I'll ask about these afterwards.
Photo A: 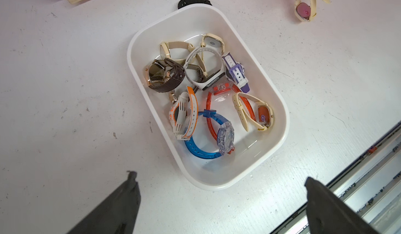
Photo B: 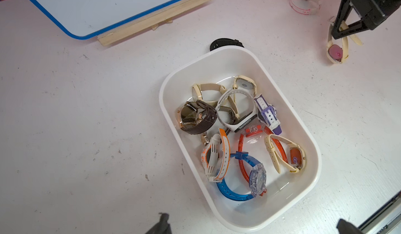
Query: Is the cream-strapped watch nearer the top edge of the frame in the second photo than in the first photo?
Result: No.
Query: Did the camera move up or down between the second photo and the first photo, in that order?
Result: Down.
